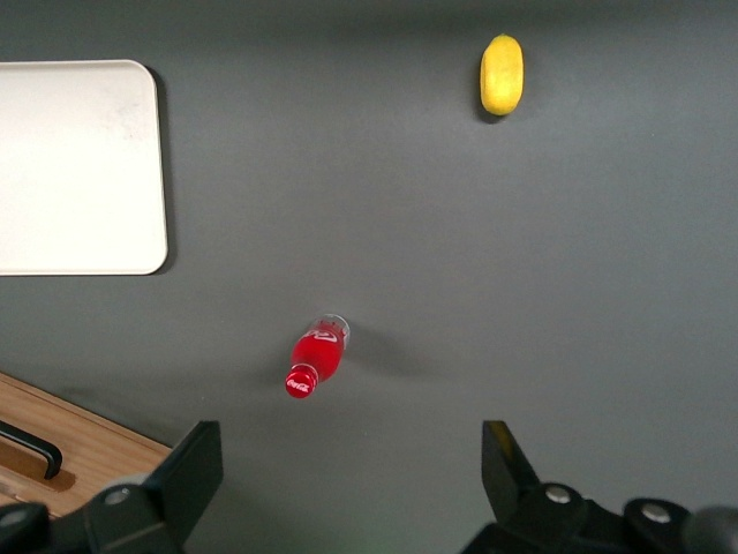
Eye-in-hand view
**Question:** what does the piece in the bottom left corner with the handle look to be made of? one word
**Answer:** Wood

**Question:** Camera-to-spot at (589, 115) range?
**Answer:** 0.547 metres

**Question:** Check whether the distance from the camera to the spot at (496, 246) exceeds 0.2 metres.
**Answer:** yep

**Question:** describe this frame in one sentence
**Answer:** A black two-fingered gripper is over a grey surface with a small red Coca-Cola bottle, a yellow oval object that looks like a fruit, a white tray and part of a wooden unit with a black handle.

**Question:** Identify whichever of the spot at (353, 496) and the black handle near (35, 443) lies farther from the camera.
**Answer:** the spot at (353, 496)

**Question:** At what distance from the camera does the spot at (337, 212) appear?
**Answer:** 0.574 metres

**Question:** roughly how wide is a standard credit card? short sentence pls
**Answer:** A standard credit card is about 85.6 mm wide.

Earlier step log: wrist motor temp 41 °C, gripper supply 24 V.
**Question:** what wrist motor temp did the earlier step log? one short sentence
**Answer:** The wrist motor temp was logged at 41 °C.

